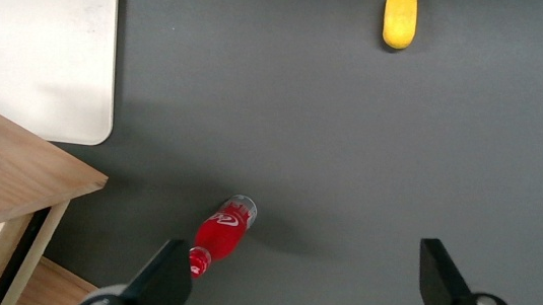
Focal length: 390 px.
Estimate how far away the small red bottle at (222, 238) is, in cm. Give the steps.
Actual size ≈ 5.1 cm
Opposite edges: (205, 221), (233, 249)
Size in pixels = sqrt((233 - 205)^2 + (249 - 221)^2) = 40 px
Distance from the camera = focal length * actual size / size in pixels = 390 * 5.1 / 40 = 49.7 cm
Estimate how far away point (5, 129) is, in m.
0.429
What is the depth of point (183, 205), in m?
0.621
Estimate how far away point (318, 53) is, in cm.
58.9
